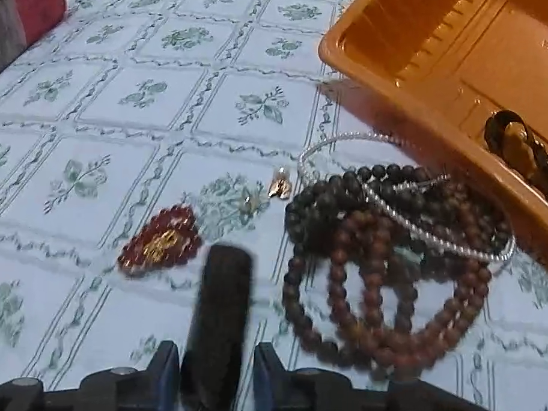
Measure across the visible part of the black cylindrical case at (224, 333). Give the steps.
True size ≈ 2.0 cm
Endpoints: (190, 328), (244, 337)
Apparent size = sqrt((244 - 190)^2 + (337 - 328)^2) = 55 px
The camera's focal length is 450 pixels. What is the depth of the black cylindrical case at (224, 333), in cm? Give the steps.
Distance = focal length * true size / apparent size = 450 * 2.0 / 55 = 16.4 cm
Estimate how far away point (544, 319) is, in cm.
17.1
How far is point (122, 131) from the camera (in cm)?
27.7
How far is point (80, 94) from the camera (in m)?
0.312
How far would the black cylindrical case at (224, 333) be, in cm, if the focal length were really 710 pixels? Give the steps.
Distance = focal length * true size / apparent size = 710 * 2.0 / 55 = 25.8 cm
